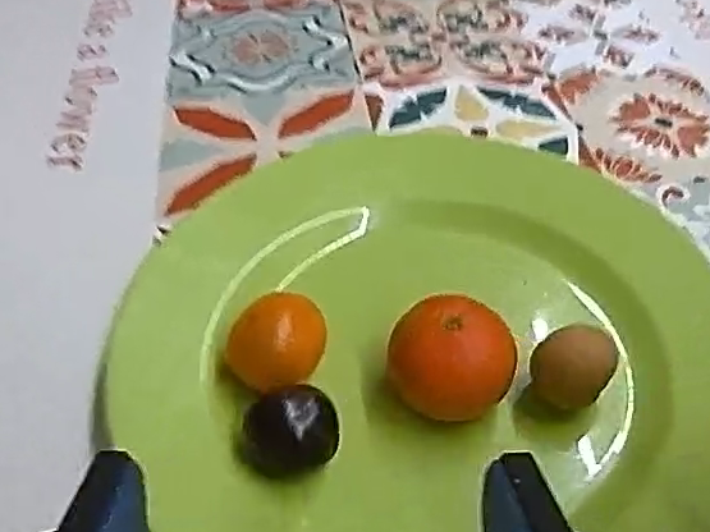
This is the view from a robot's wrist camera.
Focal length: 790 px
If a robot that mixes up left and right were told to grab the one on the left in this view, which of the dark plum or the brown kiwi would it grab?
the brown kiwi
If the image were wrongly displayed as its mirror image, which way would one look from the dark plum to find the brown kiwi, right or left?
left
